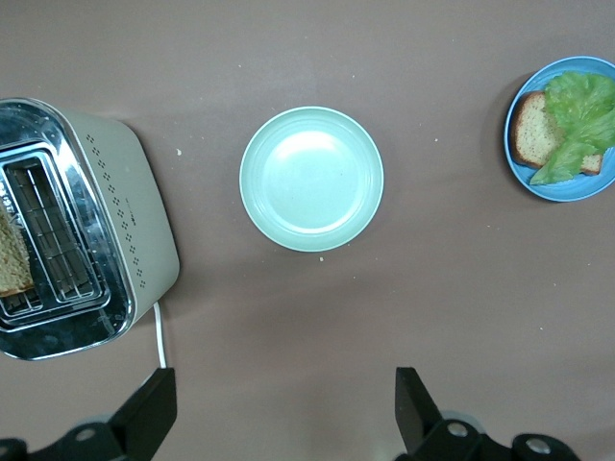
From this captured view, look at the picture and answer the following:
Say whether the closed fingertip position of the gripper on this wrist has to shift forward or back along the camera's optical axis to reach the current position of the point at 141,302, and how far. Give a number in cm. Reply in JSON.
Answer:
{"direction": "forward", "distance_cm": 23.3}

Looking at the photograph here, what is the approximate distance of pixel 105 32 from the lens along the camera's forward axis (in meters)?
0.486

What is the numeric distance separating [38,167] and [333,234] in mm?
355

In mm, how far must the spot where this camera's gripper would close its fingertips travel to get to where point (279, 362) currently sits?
445

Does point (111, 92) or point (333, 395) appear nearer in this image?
point (111, 92)

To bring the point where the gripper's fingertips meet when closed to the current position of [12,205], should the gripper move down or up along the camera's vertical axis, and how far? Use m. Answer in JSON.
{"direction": "up", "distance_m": 0.090}

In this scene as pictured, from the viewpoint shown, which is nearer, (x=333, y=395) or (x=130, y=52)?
(x=130, y=52)

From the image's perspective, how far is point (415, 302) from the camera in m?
0.578

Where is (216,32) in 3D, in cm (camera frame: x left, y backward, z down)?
(12.5, -49.4, -27.0)

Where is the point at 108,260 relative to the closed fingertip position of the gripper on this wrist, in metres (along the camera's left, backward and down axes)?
(0.187, -0.197, -0.037)

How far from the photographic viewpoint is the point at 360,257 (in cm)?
56.0

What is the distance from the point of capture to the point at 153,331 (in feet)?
1.851

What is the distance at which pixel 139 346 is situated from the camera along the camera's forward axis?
56.8cm

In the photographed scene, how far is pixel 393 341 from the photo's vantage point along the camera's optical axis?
1.929 ft

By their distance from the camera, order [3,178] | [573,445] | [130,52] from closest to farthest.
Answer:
[3,178] < [130,52] < [573,445]

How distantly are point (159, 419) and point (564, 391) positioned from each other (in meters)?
0.711

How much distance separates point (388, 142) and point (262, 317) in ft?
1.049

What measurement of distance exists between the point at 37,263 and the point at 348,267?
382 mm

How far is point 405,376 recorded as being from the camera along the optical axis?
13.8 cm

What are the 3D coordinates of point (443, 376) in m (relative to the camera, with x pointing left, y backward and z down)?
(-0.217, -0.604, 0.232)

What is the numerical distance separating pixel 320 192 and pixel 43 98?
0.395 meters

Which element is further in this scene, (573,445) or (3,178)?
(573,445)

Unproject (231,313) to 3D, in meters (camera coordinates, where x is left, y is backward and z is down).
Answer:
(0.121, -0.566, 0.120)

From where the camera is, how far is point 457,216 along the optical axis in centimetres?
55.6

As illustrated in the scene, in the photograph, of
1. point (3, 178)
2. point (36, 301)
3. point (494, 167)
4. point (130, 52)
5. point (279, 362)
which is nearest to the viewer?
point (3, 178)

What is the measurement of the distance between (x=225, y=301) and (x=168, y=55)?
353mm

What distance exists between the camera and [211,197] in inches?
20.98
